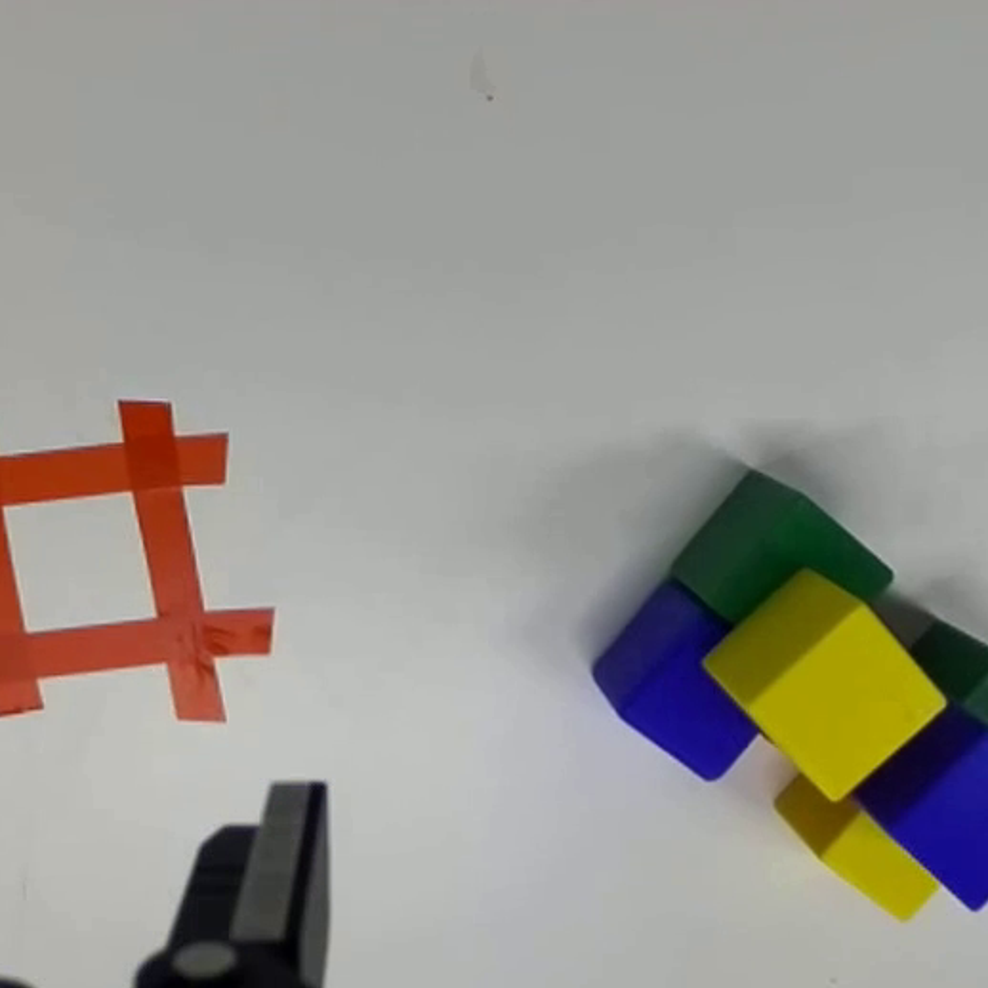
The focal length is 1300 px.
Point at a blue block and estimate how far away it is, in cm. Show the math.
Location: (666, 697)
Edges: (624, 630), (754, 735)
Size in pixels = √((754 − 624)² + (735 − 630)²) = 167 px
Actual size ≈ 6.2 cm
Distance = focal length × actual size ÷ size in pixels = 1300 × 6.2 ÷ 167 = 48.3 cm
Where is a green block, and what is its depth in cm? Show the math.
Location: (769, 535)
Edges: (741, 621), (829, 515)
Size in pixels = √((829 − 741)² + (621 − 515)²) = 138 px
Actual size ≈ 4.7 cm
Distance = focal length × actual size ÷ size in pixels = 1300 × 4.7 ÷ 138 = 44.3 cm
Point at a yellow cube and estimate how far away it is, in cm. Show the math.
Location: (811, 664)
Edges: (758, 607), (892, 753)
Size in pixels = √((892 − 758)² + (753 − 607)²) = 198 px
Actual size ≈ 6.5 cm
Distance = focal length × actual size ÷ size in pixels = 1300 × 6.5 ÷ 198 = 42.7 cm
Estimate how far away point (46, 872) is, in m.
0.52
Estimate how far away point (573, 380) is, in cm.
48.1
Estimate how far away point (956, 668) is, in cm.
49.8
